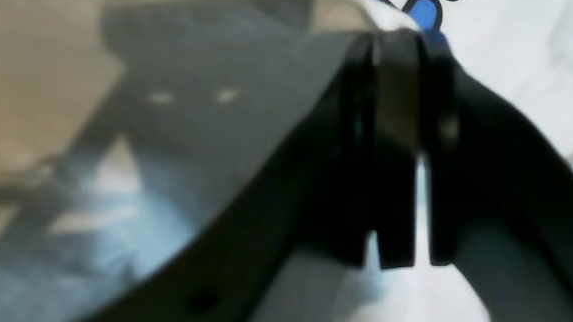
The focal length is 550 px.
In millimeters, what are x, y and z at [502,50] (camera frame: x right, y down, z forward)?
(97, -49, 232)

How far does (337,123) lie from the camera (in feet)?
0.288

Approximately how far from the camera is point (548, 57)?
242 millimetres

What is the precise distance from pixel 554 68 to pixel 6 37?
0.715ft

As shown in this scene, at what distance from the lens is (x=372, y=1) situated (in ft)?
0.670

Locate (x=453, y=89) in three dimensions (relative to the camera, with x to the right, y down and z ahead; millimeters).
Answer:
(28, -12, 88)

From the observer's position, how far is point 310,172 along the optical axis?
0.079 meters

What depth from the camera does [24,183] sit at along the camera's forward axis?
0.566 feet

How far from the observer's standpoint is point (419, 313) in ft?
0.734

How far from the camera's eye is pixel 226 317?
60 mm

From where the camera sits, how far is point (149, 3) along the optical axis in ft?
0.587

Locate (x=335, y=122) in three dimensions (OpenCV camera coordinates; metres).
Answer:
(0.008, -0.006, 0.088)

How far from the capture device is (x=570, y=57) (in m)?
0.247
